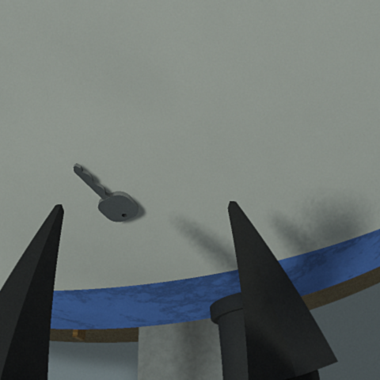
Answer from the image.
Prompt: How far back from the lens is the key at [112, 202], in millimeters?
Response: Approx. 166 mm

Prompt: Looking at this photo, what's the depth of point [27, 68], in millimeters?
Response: Approx. 99 mm

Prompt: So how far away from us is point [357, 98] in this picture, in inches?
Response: Approx. 5.3 in

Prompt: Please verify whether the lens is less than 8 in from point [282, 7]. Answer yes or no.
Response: Yes

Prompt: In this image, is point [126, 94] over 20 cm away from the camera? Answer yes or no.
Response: No

